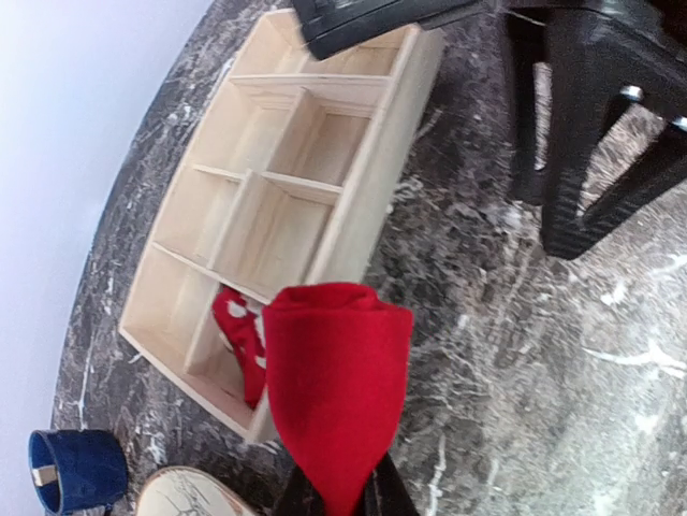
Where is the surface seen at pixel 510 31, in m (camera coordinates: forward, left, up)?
(0.102, -0.062, 0.080)

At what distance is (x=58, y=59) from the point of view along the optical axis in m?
0.32

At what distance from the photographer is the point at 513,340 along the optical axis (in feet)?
0.63

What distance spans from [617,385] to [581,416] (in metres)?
0.03

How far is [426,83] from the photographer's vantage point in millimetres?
240

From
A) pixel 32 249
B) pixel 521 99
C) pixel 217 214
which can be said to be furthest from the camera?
pixel 32 249

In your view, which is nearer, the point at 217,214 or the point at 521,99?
the point at 521,99

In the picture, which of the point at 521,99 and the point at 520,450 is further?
the point at 520,450

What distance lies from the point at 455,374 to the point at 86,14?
1.842ft

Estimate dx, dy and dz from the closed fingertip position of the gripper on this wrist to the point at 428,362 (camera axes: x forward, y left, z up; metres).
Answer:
(0.119, -0.054, -0.010)

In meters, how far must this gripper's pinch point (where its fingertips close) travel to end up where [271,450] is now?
0.18

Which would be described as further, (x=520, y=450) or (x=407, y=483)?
(x=520, y=450)

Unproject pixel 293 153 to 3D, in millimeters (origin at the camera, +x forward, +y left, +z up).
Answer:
(264, 30, 79)

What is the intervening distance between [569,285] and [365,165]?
13.7cm

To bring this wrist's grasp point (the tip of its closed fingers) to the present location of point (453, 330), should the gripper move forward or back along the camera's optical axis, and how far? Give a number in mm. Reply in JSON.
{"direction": "forward", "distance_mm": 118}

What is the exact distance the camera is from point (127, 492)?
0.959 ft

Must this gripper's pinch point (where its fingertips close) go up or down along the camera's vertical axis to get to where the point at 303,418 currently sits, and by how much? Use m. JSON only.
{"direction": "up", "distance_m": 0.019}

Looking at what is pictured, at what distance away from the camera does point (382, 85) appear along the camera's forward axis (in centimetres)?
21.3

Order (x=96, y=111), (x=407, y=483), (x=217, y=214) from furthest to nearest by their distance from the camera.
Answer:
(x=96, y=111)
(x=217, y=214)
(x=407, y=483)

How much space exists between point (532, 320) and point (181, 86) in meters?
0.45

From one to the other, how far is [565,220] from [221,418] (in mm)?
202

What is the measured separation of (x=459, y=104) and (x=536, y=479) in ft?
0.82

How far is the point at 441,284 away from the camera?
0.714 feet

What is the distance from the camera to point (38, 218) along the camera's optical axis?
0.36m

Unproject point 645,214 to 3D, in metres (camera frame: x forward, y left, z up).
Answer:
(0.169, -0.190, 0.028)

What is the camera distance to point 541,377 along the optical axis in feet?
0.59

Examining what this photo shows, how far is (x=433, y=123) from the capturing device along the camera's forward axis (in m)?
0.24
